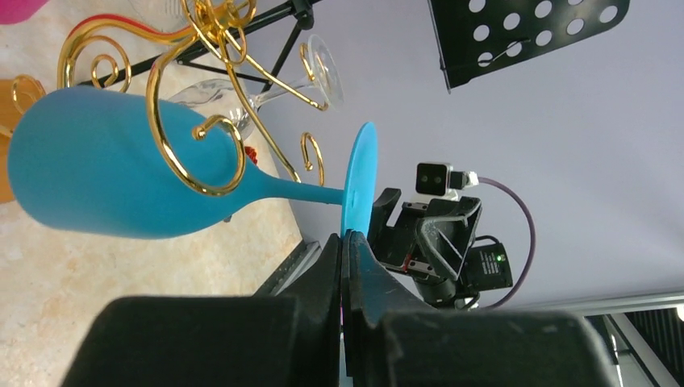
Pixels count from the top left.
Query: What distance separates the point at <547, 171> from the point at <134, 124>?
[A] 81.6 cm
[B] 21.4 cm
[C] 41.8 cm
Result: A
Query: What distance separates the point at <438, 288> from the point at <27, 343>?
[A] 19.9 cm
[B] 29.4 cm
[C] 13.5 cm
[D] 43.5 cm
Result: D
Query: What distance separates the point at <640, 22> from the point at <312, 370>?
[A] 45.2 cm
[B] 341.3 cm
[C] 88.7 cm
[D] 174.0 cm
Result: C
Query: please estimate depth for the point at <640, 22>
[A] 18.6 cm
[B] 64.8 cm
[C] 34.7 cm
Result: B
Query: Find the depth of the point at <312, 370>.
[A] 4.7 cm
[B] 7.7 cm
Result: A
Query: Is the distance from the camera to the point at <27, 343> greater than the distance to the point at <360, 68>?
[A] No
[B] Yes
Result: A
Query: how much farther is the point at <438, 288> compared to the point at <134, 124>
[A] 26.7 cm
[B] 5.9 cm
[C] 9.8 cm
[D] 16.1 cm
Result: A
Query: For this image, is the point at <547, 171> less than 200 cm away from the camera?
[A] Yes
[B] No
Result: A
